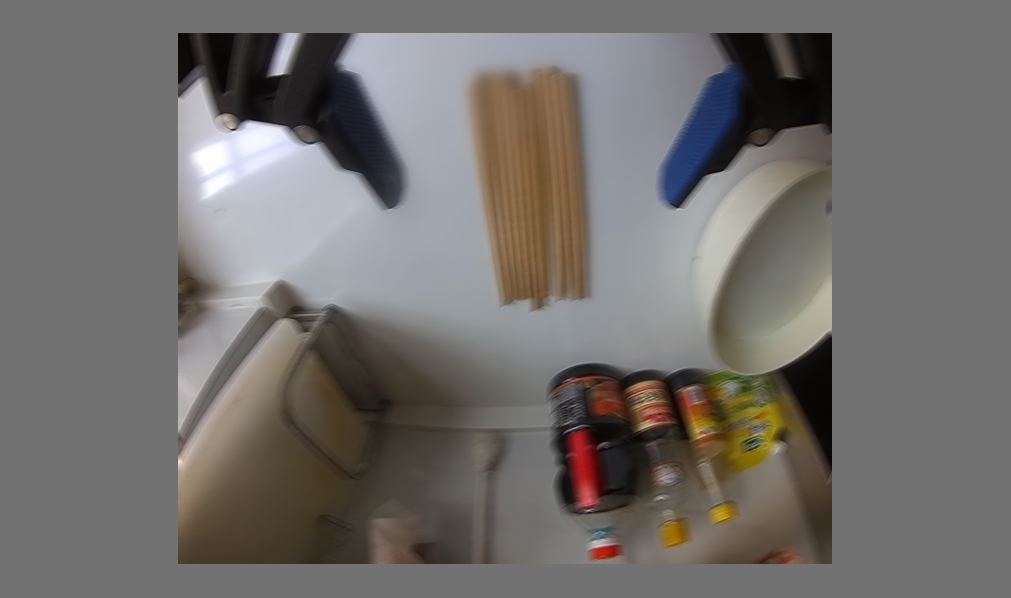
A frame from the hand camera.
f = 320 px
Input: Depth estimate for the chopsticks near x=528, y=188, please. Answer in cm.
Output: 27.7 centimetres.
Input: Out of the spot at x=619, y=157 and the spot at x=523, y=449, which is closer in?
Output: The spot at x=619, y=157.
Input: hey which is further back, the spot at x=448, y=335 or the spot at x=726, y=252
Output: The spot at x=448, y=335.
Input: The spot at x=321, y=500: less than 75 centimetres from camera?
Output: Yep.
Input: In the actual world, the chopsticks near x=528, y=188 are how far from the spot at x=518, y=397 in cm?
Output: 32.0 centimetres.
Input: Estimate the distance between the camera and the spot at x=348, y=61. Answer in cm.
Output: 20.5 centimetres.
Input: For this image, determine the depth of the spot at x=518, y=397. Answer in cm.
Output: 47.4 centimetres.
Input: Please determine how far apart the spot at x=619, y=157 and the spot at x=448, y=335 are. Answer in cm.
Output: 28.7 centimetres.
